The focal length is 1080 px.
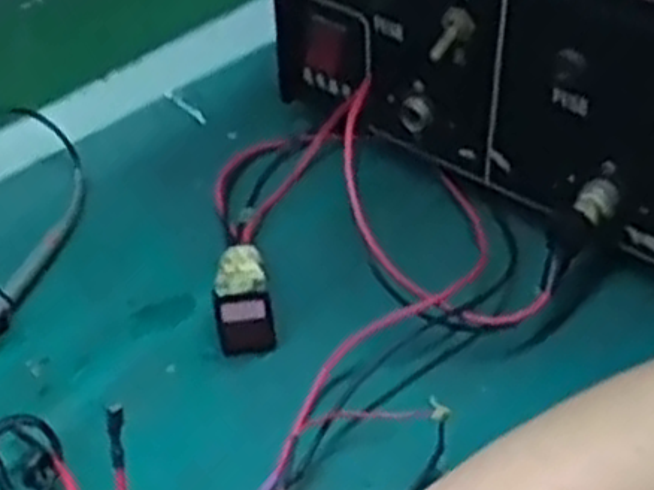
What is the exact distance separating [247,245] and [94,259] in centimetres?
8.2

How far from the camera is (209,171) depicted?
56.8 cm

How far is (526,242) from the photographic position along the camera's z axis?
518 mm

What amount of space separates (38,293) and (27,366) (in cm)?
4.2

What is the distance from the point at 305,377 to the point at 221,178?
13.4cm

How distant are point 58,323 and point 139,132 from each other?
133 mm

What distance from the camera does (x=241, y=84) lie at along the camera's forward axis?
1.939 ft

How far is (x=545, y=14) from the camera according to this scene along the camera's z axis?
451 millimetres

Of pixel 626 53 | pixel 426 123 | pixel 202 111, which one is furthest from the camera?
pixel 202 111

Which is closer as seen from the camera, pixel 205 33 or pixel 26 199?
pixel 26 199

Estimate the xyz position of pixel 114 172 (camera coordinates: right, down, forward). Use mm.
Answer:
(-113, -38, 566)

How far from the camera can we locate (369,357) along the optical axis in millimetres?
480

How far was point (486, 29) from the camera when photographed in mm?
480

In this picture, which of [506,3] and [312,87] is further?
[312,87]

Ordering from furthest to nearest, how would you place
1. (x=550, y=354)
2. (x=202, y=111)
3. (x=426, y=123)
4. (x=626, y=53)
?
1. (x=202, y=111)
2. (x=426, y=123)
3. (x=550, y=354)
4. (x=626, y=53)

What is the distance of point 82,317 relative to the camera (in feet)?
1.643

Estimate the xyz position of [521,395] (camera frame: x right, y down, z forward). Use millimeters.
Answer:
(84, 65, 470)

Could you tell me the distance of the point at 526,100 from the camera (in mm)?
488

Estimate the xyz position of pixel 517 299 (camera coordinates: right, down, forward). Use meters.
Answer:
(0.090, 0.026, 0.517)

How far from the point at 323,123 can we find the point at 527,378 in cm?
18.1

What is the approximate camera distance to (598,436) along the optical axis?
0.330 metres

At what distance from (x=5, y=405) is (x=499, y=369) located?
0.219 m

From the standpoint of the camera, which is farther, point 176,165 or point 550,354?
point 176,165
